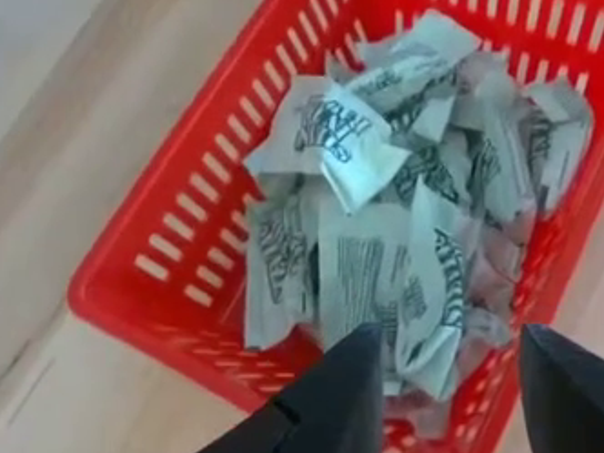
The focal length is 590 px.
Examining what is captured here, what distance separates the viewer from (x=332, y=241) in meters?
0.167

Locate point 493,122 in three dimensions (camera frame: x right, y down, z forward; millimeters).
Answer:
(58, -32, 176)

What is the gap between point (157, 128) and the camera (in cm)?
25.2

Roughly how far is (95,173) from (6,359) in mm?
75

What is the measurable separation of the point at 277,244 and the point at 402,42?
79 millimetres

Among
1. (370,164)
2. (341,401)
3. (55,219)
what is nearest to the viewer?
(341,401)

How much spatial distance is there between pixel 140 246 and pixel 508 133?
0.364ft

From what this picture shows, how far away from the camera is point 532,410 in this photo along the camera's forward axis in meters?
0.090

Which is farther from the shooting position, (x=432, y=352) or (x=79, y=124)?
(x=79, y=124)

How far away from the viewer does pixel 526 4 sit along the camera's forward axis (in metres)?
0.182

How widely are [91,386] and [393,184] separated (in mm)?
127

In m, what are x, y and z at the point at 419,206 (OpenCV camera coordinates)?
(0.032, -0.005, 0.159)

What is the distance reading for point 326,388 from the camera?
7.9 centimetres

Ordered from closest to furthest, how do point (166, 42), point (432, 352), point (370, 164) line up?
point (432, 352), point (370, 164), point (166, 42)

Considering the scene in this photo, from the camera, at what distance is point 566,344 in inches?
3.47

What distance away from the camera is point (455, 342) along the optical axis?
134mm

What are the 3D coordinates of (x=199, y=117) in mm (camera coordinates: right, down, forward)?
(-28, -31, 177)

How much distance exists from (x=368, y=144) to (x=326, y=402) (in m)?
0.106

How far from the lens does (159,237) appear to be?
0.587 feet

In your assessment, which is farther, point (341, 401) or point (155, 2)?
point (155, 2)

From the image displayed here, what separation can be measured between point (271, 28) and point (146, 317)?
93mm

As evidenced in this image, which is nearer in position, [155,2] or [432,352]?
[432,352]

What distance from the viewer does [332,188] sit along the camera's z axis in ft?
0.552
